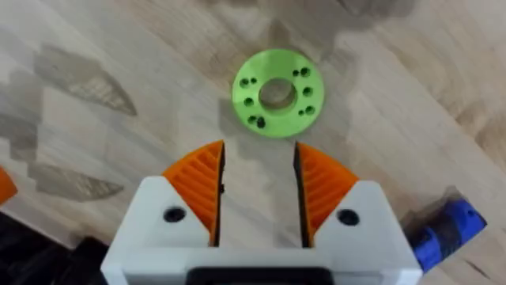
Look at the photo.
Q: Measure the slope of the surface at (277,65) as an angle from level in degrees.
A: 5
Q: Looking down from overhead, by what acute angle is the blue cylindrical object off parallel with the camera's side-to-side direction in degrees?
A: 49
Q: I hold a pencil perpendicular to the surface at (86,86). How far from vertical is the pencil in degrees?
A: 0
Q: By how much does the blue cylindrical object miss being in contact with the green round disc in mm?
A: 193
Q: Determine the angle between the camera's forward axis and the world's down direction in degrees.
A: 26
